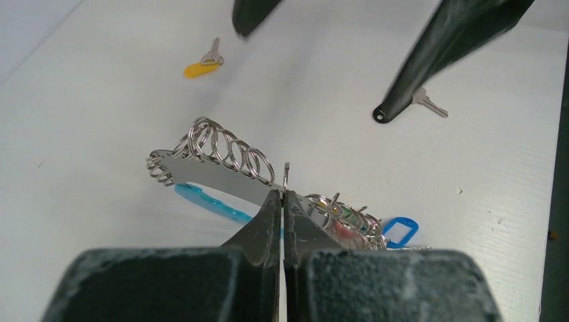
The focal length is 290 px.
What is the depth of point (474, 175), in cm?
26.6
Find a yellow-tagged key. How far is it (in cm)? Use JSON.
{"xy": [196, 70], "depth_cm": 37.6}
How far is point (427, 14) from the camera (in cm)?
36.1
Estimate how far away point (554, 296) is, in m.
0.222
